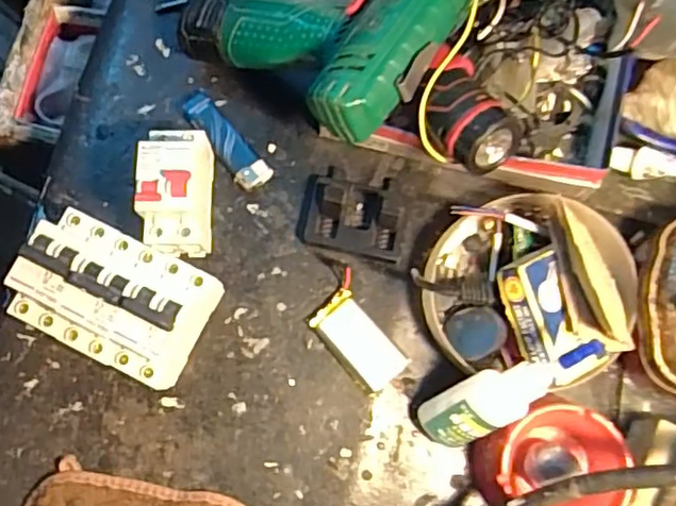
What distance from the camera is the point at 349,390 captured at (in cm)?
44.4

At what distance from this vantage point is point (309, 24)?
1.353 ft

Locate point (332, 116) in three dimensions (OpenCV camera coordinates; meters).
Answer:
(-0.003, -0.078, 0.375)

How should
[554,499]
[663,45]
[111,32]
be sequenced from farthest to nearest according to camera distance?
[111,32] → [663,45] → [554,499]

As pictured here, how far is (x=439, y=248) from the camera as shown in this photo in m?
0.458

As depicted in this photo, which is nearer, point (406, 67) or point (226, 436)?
point (406, 67)

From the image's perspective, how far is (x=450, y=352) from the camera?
16.82 inches

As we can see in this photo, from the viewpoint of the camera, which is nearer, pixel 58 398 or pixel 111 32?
pixel 58 398

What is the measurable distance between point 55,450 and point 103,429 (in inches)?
1.36

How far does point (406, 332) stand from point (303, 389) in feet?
0.265

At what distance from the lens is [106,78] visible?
0.484m

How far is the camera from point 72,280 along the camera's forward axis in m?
0.380

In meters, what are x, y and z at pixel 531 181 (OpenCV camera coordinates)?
(0.137, -0.051, 0.469)

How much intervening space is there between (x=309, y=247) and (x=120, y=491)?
204mm

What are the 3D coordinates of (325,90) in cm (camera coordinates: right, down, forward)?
(-0.7, -9.1, 36.8)

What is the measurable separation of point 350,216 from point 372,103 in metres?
0.115

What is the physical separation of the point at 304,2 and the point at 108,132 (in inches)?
6.85

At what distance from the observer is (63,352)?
0.442 m

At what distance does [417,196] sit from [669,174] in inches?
6.56

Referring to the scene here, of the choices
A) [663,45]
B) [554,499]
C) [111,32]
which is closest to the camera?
[554,499]

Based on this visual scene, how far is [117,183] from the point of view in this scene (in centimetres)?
46.7

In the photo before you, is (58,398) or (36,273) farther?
(58,398)

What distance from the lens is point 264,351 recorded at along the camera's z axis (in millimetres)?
445
